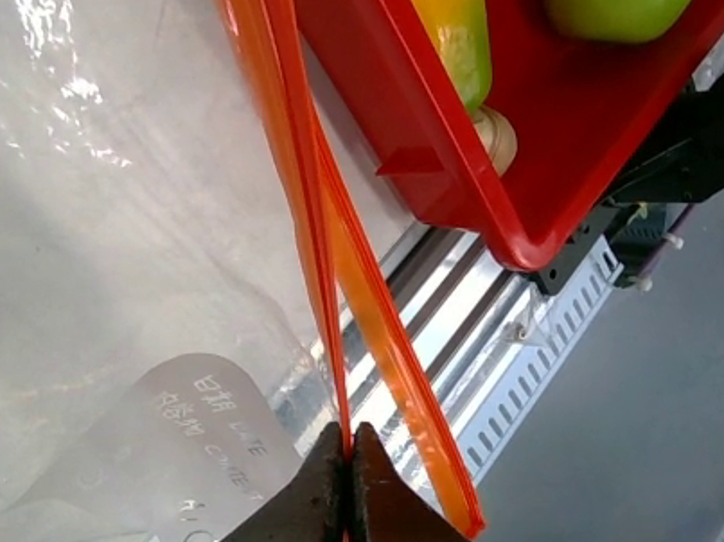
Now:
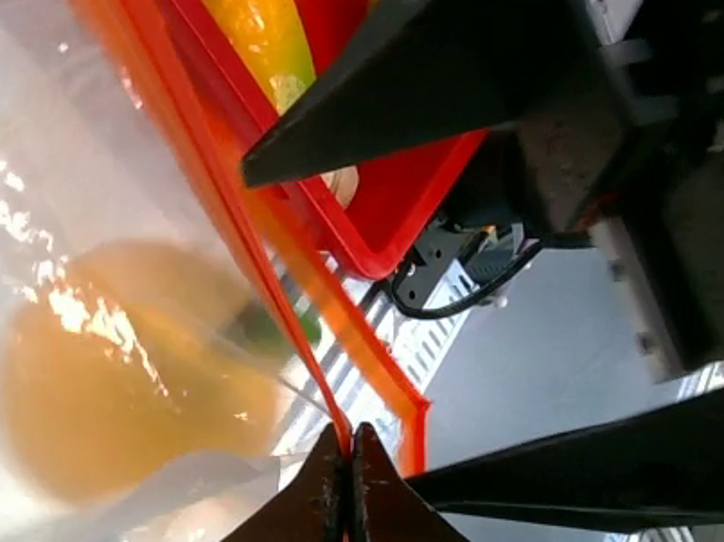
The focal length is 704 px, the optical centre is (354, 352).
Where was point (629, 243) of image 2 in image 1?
moved
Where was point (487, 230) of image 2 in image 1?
[639, 205]
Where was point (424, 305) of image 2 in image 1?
[564, 286]
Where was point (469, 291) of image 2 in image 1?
[612, 271]
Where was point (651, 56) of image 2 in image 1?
moved
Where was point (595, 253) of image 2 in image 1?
out of view
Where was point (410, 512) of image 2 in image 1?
on the gripper
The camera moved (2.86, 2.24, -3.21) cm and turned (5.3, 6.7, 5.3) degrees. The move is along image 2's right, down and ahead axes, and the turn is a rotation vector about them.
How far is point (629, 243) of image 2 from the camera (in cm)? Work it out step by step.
Same point in image 1: it moved, so can't triangulate
Estimated depth ~ 17.7 cm
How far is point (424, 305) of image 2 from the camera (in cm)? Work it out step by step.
Same point in image 1: (564, 286)
Lens distortion: small
Without the rotation = (564, 286) rotated by (-5.3, -6.7, -5.3) degrees = (472, 337)
Shift in x = 472 - 424 = 48 px
Pixels from centre = 472 - 354 = 118 px
Depth = (focal length * move right - pixels from centre * move ahead) / shift = (704 * 2.86 - 118 * (-3.21)) / 48 = (2013.44 - (-378.78)) / 48 = 2392.22 / 48 = 49.8 cm
